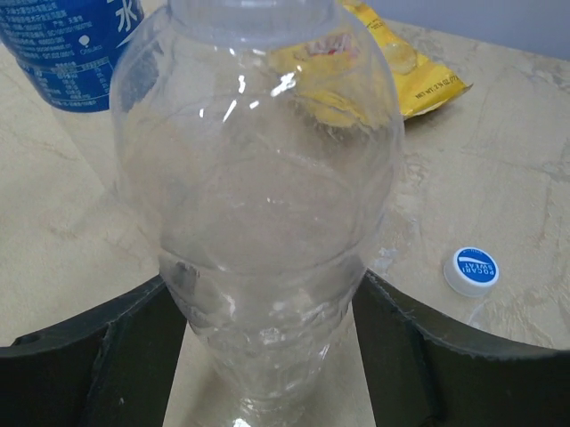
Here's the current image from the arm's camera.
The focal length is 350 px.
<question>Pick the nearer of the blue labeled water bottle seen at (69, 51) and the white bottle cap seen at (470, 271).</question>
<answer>The blue labeled water bottle</answer>
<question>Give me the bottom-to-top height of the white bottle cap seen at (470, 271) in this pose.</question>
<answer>1.5 centimetres</answer>
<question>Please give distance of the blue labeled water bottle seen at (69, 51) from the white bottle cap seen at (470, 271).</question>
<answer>24.4 centimetres</answer>
